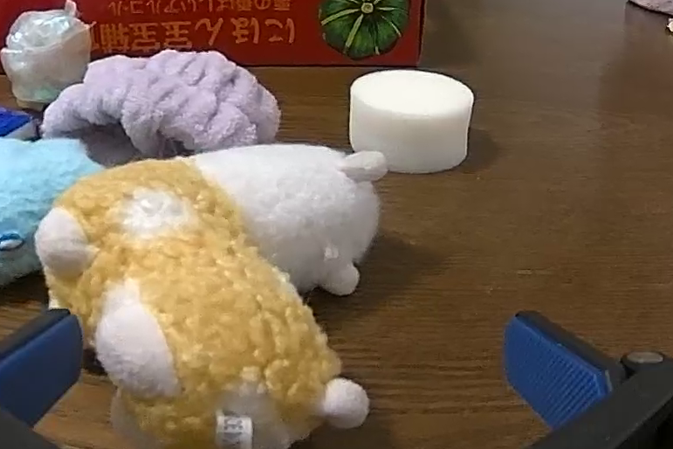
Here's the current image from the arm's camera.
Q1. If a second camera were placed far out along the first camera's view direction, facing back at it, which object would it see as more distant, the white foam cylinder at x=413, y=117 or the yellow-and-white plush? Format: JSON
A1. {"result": "the yellow-and-white plush"}

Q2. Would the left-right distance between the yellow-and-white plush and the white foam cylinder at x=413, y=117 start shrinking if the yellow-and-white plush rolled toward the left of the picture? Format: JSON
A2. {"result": "no"}

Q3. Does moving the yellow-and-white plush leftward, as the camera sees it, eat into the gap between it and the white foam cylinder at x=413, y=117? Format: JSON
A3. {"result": "no"}

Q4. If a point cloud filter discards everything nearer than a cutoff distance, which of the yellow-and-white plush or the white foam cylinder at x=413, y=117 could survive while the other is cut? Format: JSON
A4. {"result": "the white foam cylinder"}

